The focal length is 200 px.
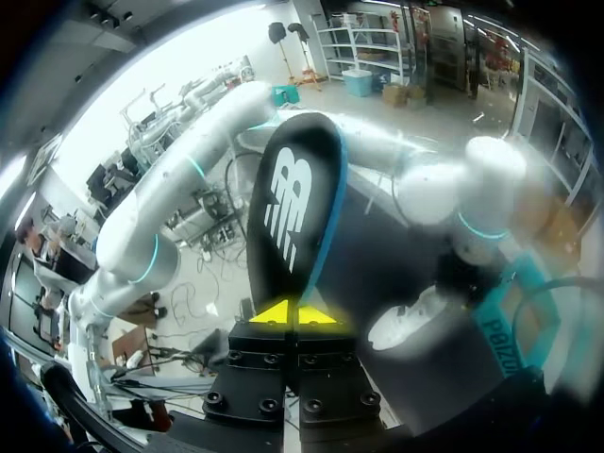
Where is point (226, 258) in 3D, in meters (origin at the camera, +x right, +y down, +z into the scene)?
(-0.664, 0.279, 1.807)

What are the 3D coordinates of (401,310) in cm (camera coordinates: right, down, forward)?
(31.7, 24.3, 50.1)

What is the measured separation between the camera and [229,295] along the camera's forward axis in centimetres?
157.8

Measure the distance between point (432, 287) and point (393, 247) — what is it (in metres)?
0.217

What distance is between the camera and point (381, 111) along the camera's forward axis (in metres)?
2.614

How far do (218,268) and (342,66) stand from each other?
5185 mm

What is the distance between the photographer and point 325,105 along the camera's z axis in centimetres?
315.4

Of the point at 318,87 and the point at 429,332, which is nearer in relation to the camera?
the point at 429,332

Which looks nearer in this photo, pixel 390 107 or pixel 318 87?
pixel 390 107

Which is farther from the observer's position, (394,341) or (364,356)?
(364,356)

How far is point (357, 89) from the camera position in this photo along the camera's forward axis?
2.991 metres

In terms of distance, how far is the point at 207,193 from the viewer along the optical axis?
225.0 centimetres

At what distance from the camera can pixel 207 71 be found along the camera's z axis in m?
2.440

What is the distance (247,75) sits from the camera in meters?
1.161

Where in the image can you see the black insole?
(292, 208)

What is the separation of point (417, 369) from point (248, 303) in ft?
4.299

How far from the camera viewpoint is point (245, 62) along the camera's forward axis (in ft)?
3.554

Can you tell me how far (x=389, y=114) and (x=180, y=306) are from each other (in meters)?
3.794
